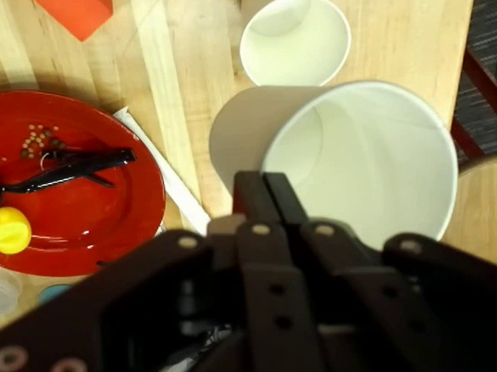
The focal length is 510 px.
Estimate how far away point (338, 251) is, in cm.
11.8
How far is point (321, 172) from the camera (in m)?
0.249
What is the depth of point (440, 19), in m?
0.443
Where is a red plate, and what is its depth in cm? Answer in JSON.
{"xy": [60, 253], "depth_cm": 60.6}
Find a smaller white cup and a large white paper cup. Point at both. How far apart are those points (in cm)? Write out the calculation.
Smaller white cup: pixel (298, 36), depth ≈ 42.8 cm
Large white paper cup: pixel (371, 161), depth ≈ 22.5 cm
Difference across the image ≈ 10.2 cm
Depth difference = 42.8 − 22.5 = 20.3 cm
Total distance = √(difference across the image² + depth difference²) = √(10.2² + 20.3²) = 22.7 cm
